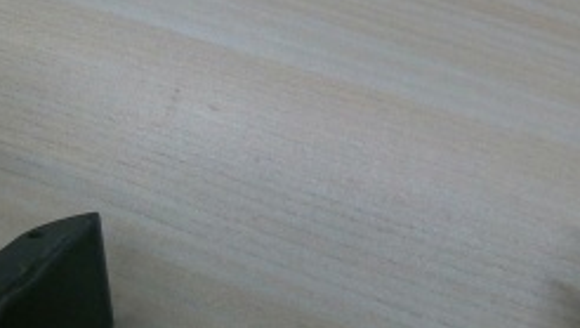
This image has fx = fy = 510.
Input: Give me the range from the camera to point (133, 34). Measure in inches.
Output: 5.4 inches
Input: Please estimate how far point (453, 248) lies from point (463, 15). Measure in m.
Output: 0.066 metres
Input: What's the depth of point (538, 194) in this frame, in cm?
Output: 11.0 centimetres
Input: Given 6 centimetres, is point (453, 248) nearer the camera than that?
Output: nope
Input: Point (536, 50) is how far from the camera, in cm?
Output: 13.0 centimetres
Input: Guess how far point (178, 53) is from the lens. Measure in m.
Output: 0.133 metres
